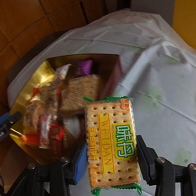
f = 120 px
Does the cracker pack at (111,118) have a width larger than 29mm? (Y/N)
Y.
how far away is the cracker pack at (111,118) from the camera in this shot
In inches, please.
~4.3in.
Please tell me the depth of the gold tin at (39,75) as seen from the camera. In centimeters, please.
~32.6cm.
